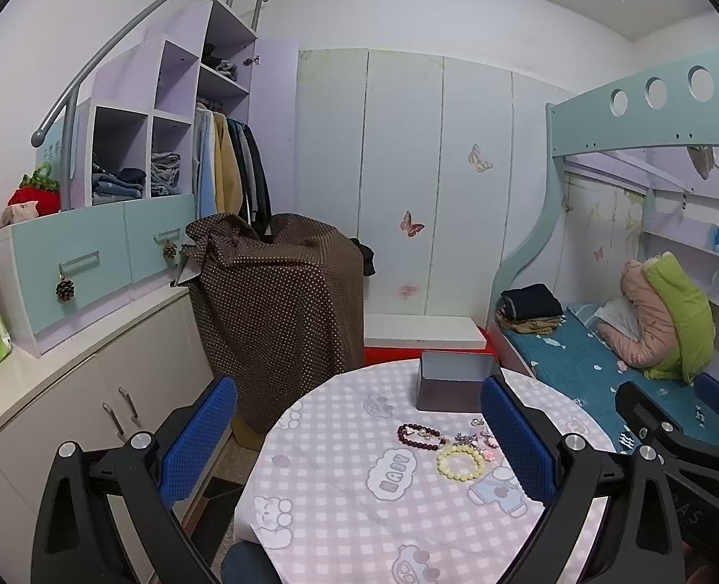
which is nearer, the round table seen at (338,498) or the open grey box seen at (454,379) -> The round table
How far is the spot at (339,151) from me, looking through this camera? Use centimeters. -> Roughly 143.5 cm
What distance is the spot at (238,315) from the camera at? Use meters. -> Roughly 0.921 m
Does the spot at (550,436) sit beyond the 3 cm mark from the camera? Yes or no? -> Yes
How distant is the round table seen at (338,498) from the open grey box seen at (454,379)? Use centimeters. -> Roughly 25.7 cm
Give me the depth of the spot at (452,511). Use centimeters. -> Roughly 28.7 cm
